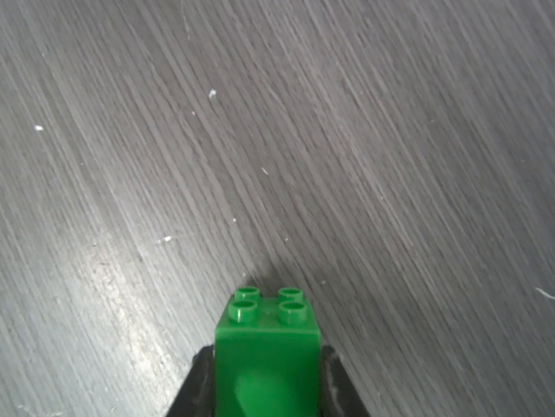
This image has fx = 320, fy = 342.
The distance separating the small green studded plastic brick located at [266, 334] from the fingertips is 1.2 cm.
